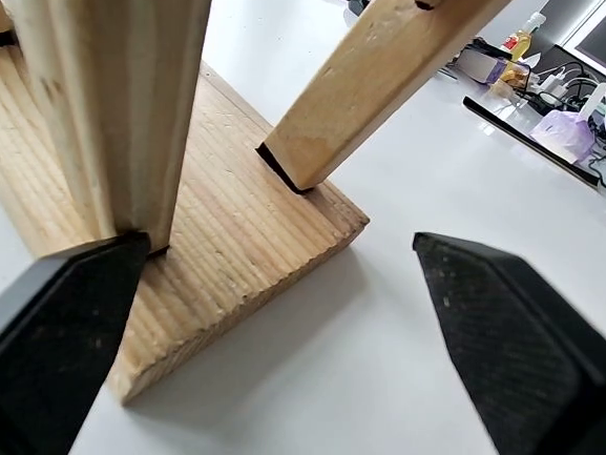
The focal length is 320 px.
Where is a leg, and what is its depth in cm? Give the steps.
Position in the image: (399, 42)
Endpoints: (368, 8), (432, 74)
Size in pixels = √((432 − 368)² + (74 − 8)²) = 92 px
Actual size ≈ 3.5 cm
Depth = focal length × actual size / size in pixels = 320 × 3.5 / 92 = 12.2 cm
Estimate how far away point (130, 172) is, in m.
0.07
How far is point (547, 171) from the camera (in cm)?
44.1
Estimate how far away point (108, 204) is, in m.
0.08
